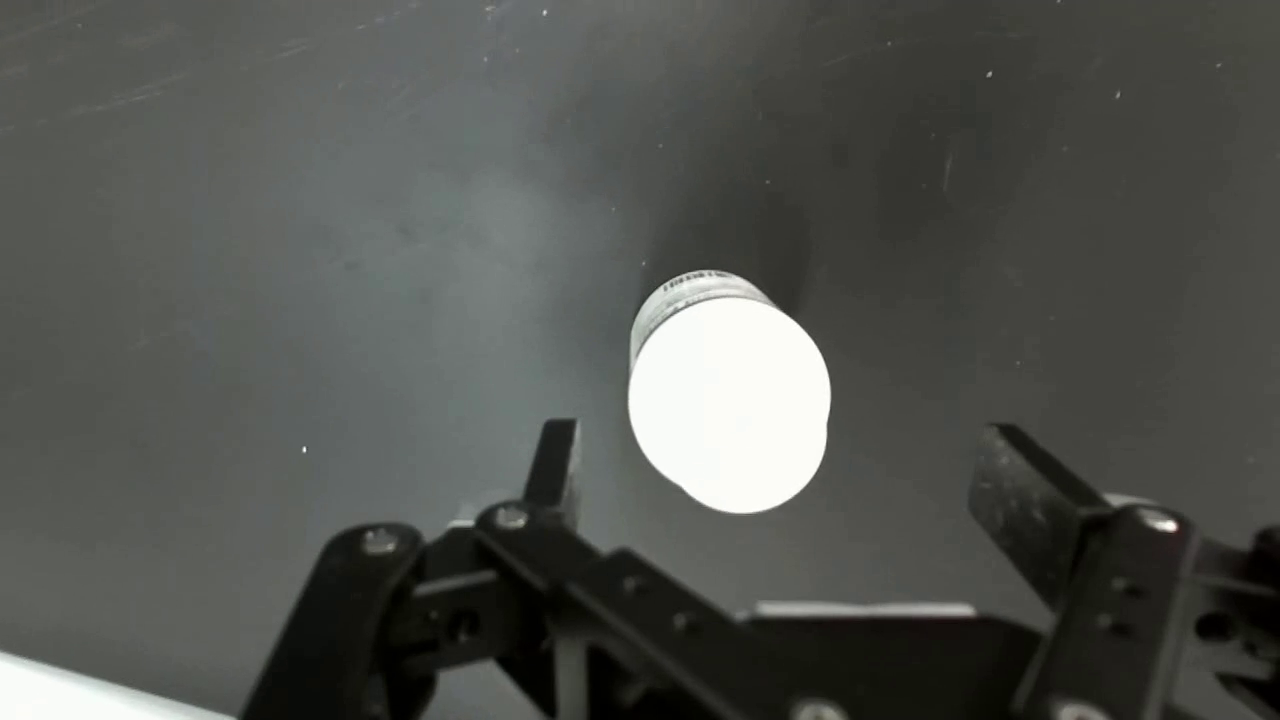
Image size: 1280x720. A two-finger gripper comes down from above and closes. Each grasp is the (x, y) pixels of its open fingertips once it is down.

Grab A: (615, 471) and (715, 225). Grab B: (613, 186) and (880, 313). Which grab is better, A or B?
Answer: A

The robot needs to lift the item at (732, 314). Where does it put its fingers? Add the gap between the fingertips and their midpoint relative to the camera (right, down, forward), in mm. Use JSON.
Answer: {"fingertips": [[602, 425], [846, 330]], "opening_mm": 74, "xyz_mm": [22, 4, 208]}

